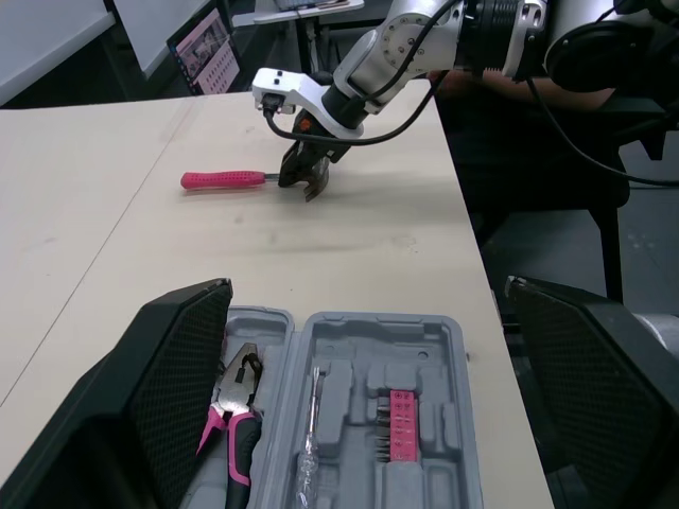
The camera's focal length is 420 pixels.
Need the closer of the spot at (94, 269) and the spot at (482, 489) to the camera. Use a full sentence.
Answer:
Between the spot at (94, 269) and the spot at (482, 489), the one more in the foreground is the spot at (482, 489).
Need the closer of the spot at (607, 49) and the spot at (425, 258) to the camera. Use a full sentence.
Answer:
Between the spot at (607, 49) and the spot at (425, 258), the one more in the foreground is the spot at (607, 49).
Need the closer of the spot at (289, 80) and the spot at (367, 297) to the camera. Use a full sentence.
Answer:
Between the spot at (289, 80) and the spot at (367, 297), the one more in the foreground is the spot at (367, 297).
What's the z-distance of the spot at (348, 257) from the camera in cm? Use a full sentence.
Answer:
In this image, the depth of the spot at (348, 257) is roughly 39.1 centimeters.
